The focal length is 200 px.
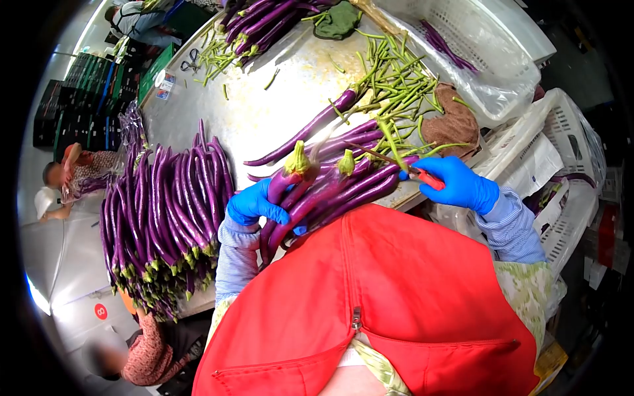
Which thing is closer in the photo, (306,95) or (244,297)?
(244,297)

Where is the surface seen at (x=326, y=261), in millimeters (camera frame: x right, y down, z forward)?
(-1, 79, 244)

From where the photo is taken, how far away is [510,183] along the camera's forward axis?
14.17 inches

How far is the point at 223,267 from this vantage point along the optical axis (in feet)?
1.074

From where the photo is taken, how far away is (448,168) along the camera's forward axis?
0.249 metres

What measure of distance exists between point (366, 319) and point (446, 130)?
0.411 metres

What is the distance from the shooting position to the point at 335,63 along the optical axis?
45.8 cm

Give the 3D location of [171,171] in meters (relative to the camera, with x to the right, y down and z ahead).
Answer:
(-0.495, -0.083, 0.502)

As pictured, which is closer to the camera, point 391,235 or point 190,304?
point 391,235

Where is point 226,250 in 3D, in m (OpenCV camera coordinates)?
(-0.182, 0.095, 0.326)

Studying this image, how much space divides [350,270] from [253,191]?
19.4cm

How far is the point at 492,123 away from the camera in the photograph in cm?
41.7

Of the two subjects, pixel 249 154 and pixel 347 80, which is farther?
pixel 249 154

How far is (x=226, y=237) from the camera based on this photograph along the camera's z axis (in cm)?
32.2

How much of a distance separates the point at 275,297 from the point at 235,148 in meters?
0.465

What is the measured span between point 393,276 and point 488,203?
0.606ft

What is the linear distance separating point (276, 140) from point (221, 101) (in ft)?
0.861

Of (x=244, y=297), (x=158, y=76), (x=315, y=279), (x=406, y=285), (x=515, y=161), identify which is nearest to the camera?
(x=406, y=285)

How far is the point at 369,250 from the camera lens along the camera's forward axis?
0.234 m

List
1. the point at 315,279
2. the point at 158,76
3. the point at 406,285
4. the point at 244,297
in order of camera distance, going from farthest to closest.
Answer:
1. the point at 158,76
2. the point at 244,297
3. the point at 315,279
4. the point at 406,285

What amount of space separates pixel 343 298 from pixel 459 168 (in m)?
0.233

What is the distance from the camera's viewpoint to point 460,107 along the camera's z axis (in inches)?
14.49

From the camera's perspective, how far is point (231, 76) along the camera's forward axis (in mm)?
528
